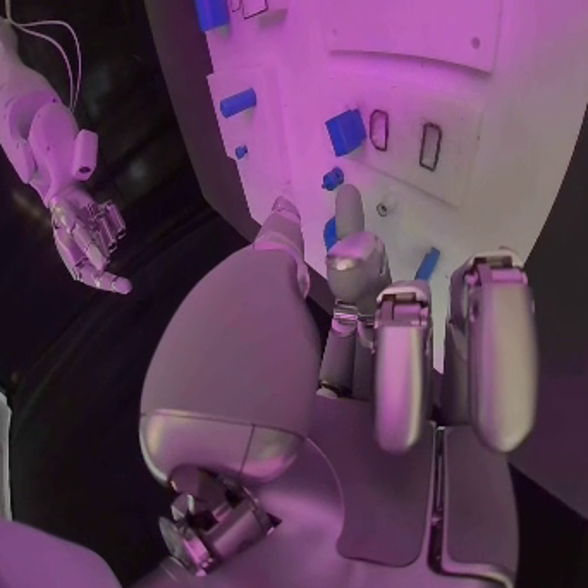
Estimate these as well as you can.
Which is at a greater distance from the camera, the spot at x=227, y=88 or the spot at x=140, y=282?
the spot at x=140, y=282
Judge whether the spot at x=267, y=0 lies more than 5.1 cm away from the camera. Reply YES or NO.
YES
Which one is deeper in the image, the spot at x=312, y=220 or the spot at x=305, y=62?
the spot at x=312, y=220
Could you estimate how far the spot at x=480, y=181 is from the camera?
10.5 cm
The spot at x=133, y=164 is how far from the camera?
95.8 cm
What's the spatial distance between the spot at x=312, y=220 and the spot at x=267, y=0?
19.1 cm
